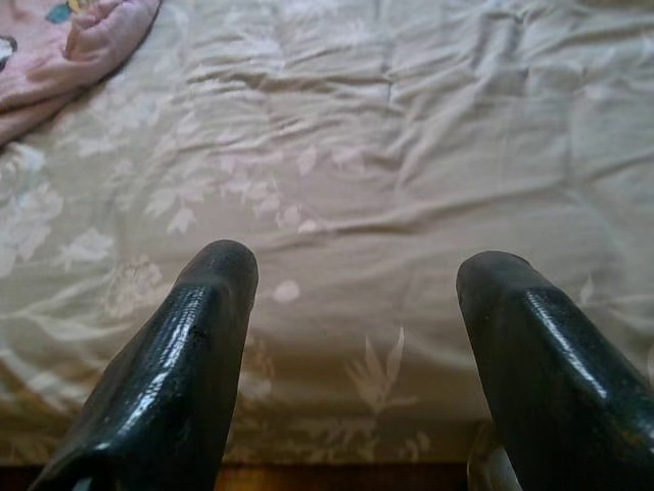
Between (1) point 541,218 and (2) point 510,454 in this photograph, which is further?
(1) point 541,218

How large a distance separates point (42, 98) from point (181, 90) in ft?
0.598

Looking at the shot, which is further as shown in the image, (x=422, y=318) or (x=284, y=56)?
(x=284, y=56)

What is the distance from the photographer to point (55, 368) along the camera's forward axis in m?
0.352

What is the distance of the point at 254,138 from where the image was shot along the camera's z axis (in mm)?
439

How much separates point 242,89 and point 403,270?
1.012ft

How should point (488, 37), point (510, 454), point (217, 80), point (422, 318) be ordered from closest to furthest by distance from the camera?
point (510, 454)
point (422, 318)
point (488, 37)
point (217, 80)

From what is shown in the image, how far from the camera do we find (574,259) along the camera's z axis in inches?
11.87

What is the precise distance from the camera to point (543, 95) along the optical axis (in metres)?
0.390

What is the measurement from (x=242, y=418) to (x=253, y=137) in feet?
0.914

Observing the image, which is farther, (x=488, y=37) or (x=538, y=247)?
(x=488, y=37)

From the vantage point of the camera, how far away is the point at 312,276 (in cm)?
33.7

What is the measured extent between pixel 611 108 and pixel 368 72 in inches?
9.54

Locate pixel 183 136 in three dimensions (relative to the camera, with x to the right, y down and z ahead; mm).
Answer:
(-163, -124, 463)

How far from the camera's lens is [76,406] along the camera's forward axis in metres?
0.349

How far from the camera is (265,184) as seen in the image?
1.313 feet

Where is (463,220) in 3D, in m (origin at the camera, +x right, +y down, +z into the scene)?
(0.112, -0.021, 0.337)

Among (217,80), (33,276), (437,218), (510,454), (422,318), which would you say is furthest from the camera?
(217,80)

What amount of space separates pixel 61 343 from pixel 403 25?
500 mm

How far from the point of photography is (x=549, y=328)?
65mm

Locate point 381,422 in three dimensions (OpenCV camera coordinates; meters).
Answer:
(0.046, 0.150, 0.346)

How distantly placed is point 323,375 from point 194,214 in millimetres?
199

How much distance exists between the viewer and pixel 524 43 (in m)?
0.433
